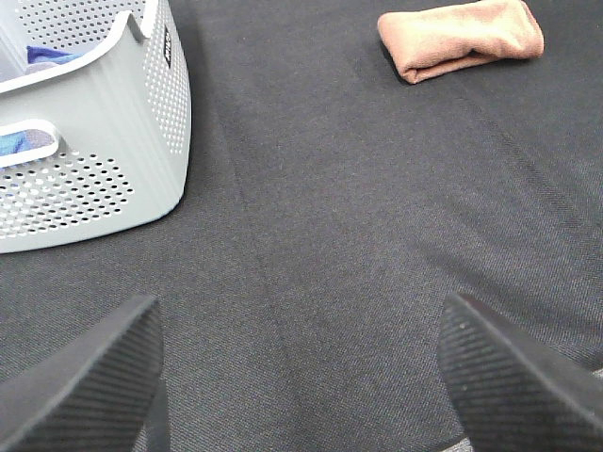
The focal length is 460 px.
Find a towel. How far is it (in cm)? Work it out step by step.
Position in the image: (462, 39)
Endpoints: (388, 51), (535, 19)
Size in the image = √((535 − 388)² + (51 − 19)²) = 150 px
Actual size ≈ 18.1 cm
Depth = focal length × actual size / size in the image = 460 × 18.1 / 150 = 55.5 cm
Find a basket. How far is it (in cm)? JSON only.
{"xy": [86, 140], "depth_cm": 36.2}
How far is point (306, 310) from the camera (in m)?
0.383
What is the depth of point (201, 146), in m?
0.522
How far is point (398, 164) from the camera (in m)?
0.476
